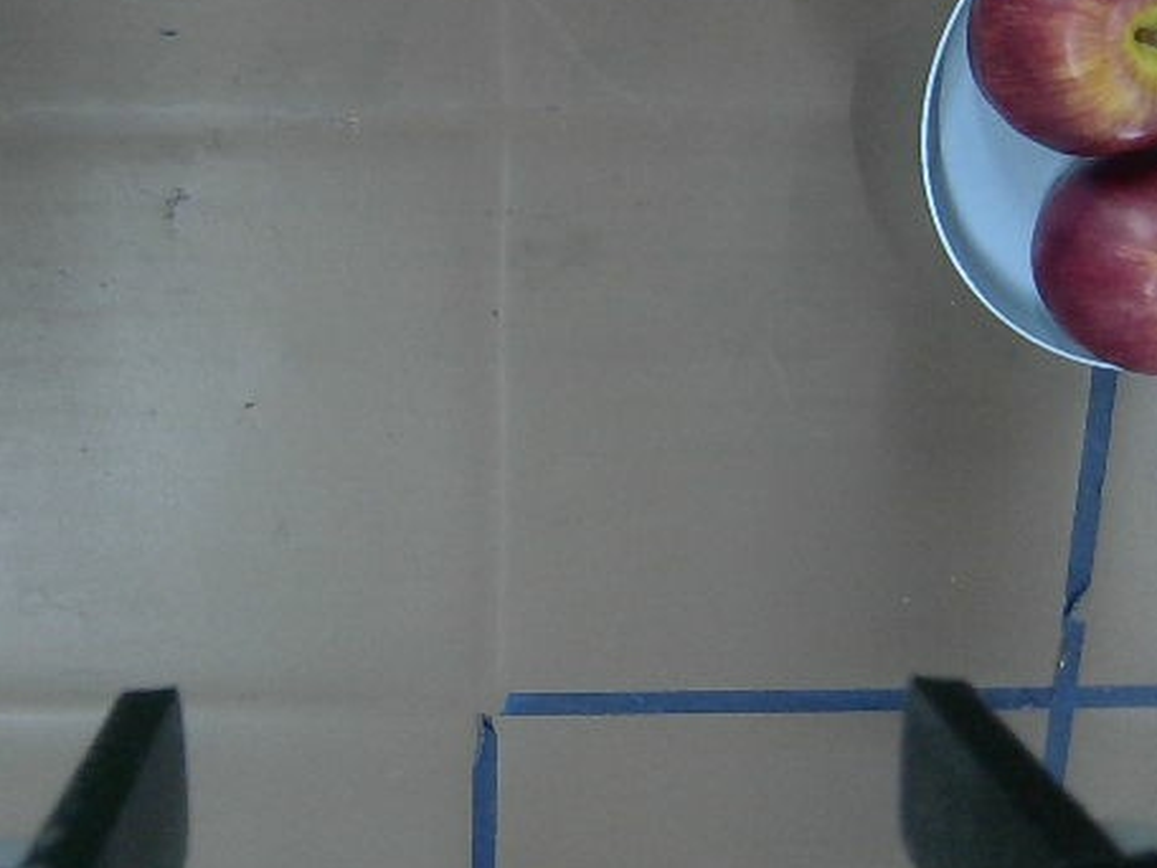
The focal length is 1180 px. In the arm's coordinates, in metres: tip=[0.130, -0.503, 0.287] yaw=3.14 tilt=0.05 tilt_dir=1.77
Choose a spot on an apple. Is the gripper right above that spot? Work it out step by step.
Apple: pixel (1112, 19)
Spot straight below the gripper: (479, 326)
Error right in the picture ≈ 0.190 m
Error up in the picture ≈ 0.103 m
Picture right, in the arm's axes = (cos(yaw), sin(yaw)) = (cos(3.14), sin(3.14)) = (-1.000, 0.002)
Picture up, in the arm's axes = (-sin(yaw), cos(yaw)) = (-0.002, -1.000)
Move = error right · picture right + error up · picture up = 0.190 · (-1.000, 0.002) + 0.103 · (-0.002, -1.000) = (-0.190, -0.103) m
Target = tip + move = (0.130, -0.503) + (-0.190, -0.103) = (-0.060, -0.606) m
Distance to move = √((-0.190)² + (-0.103)²) = 0.216 m
Lined up (within 0.02 m)? 0.216 ≥ 0.02, so no
